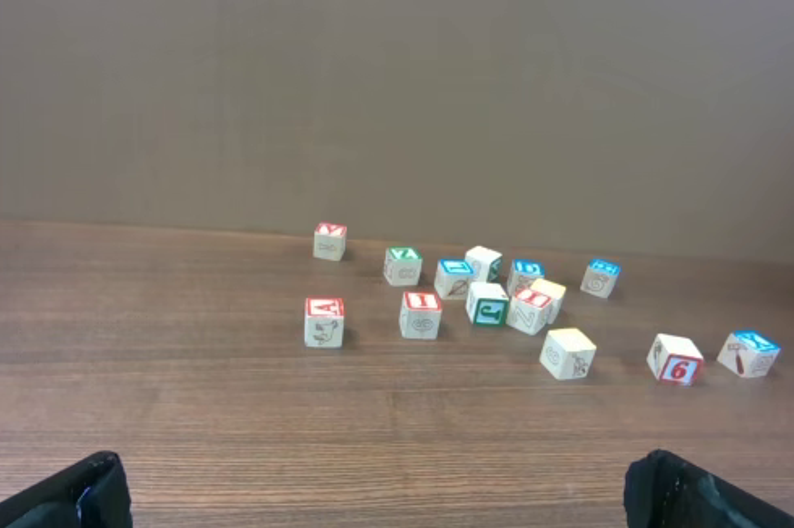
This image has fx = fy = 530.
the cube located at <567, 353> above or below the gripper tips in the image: above
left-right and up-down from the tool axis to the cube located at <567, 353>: 14cm right and 16cm down
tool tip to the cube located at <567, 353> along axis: 29cm
